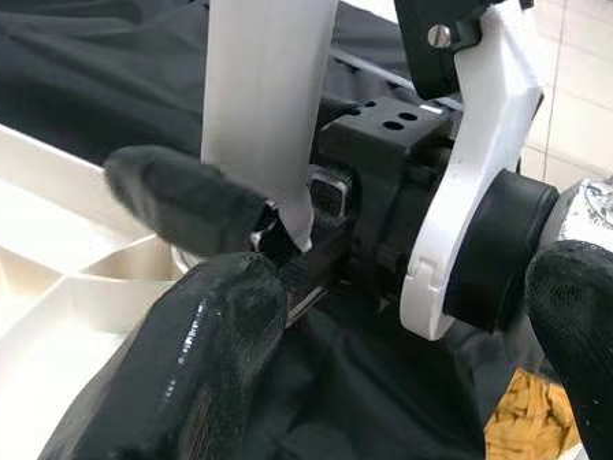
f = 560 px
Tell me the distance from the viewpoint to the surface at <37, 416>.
6 in.
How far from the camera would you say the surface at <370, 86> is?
15 in.
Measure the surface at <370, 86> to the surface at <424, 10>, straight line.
10 in.
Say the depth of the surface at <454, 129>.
7 in.
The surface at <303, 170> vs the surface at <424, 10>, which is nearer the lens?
The surface at <424, 10>.
